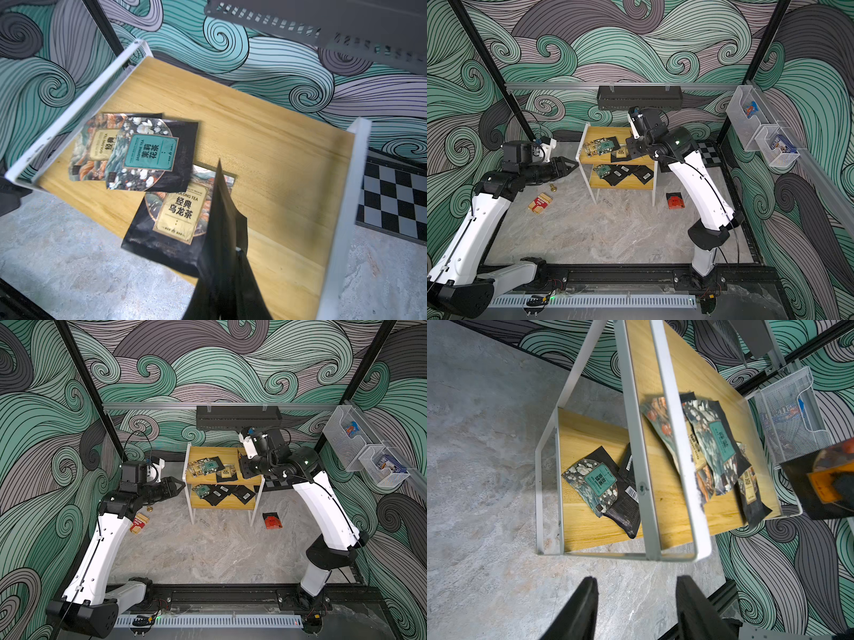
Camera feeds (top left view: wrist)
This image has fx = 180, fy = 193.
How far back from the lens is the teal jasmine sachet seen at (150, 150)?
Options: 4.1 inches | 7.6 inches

7.6 inches

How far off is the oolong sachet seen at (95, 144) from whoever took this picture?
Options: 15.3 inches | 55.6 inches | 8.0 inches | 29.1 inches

8.0 inches

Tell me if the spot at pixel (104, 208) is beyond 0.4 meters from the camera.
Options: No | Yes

No

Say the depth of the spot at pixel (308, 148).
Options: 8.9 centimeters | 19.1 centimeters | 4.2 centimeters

19.1 centimeters

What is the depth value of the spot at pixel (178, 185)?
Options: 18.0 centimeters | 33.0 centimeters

18.0 centimeters

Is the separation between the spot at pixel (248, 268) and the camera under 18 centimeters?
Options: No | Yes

Yes

